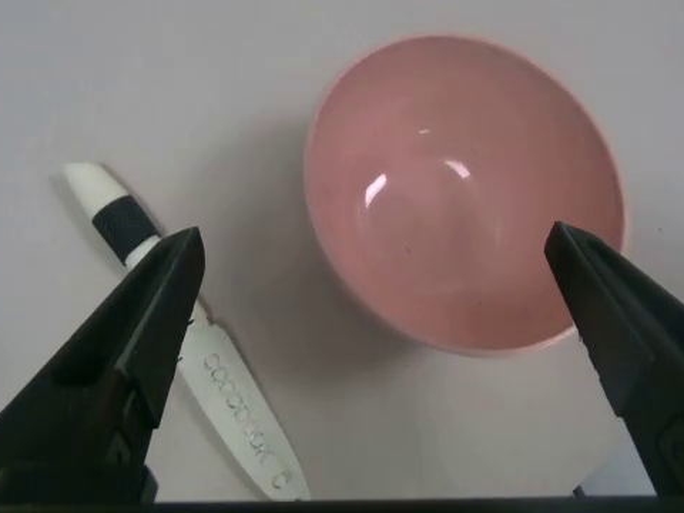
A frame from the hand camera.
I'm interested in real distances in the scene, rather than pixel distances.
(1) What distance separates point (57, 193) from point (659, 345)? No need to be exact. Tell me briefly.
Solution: About 10 in, straight-line.
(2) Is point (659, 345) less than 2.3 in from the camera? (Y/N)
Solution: N
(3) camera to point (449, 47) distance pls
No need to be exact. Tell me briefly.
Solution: Around 10 in.
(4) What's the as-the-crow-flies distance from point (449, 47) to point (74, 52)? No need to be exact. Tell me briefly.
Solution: Roughly 8 in in a straight line.
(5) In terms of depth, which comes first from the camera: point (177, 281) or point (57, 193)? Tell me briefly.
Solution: Pretty sure it's point (177, 281).
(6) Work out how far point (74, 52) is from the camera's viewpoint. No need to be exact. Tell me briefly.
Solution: About 10 in.
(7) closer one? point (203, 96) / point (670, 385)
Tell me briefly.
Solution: Point (670, 385), by the look of it.
